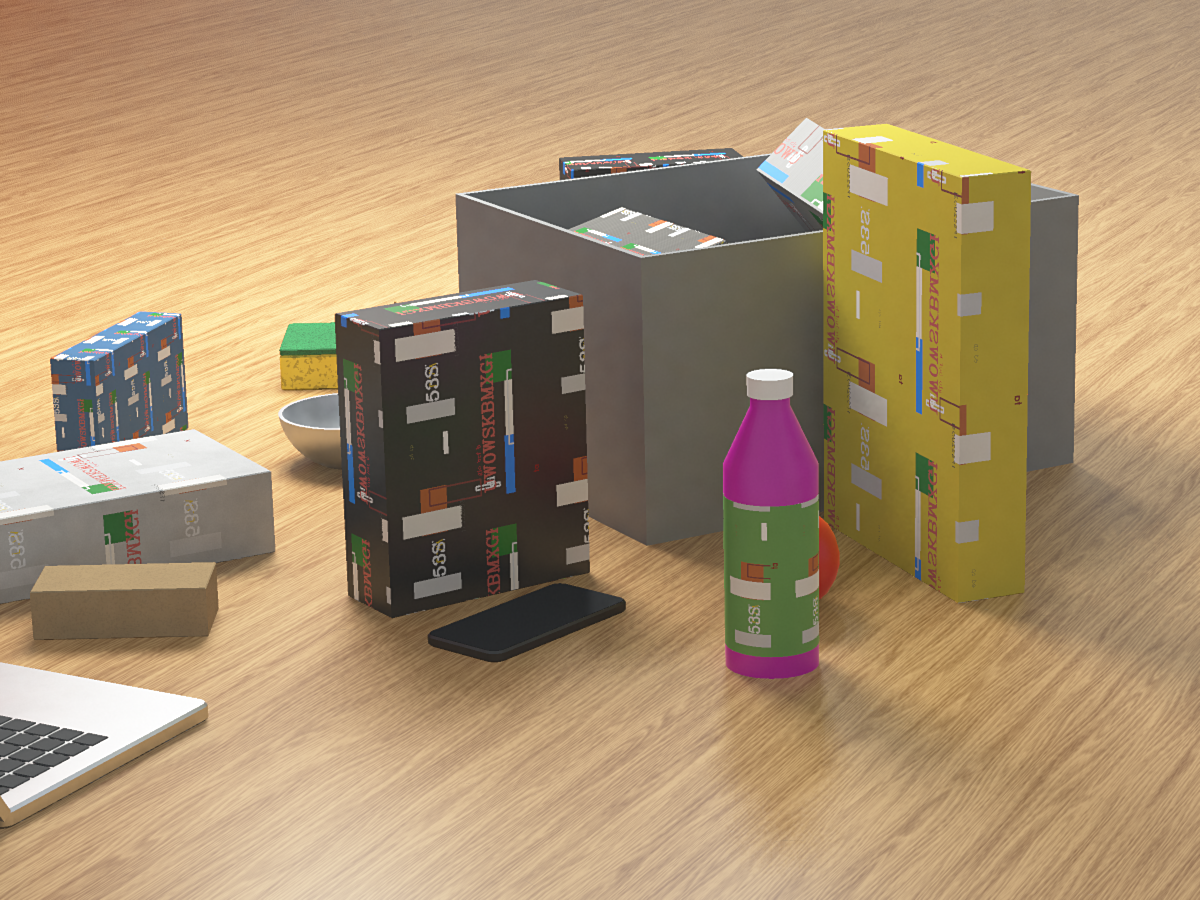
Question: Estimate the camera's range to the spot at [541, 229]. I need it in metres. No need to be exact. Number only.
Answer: 2.3

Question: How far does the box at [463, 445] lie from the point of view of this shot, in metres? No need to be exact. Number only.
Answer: 2.1

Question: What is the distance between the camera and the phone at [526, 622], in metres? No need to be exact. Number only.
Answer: 2.1

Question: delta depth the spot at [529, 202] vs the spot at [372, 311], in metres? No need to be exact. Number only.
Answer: 0.4

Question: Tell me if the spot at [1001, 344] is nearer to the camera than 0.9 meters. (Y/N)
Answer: N

